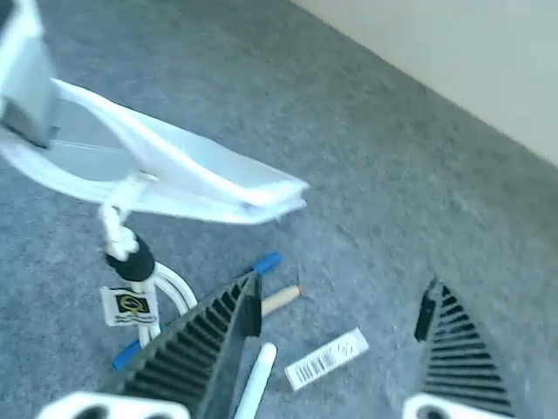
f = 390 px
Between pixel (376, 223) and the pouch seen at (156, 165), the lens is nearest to the pouch seen at (156, 165).
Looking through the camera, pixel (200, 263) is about 31 centimeters away.
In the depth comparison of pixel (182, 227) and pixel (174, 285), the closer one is pixel (174, 285).
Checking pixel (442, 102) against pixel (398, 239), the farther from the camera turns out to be pixel (442, 102).
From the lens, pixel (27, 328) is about 27 centimeters away.
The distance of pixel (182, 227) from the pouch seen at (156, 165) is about 18 centimeters.
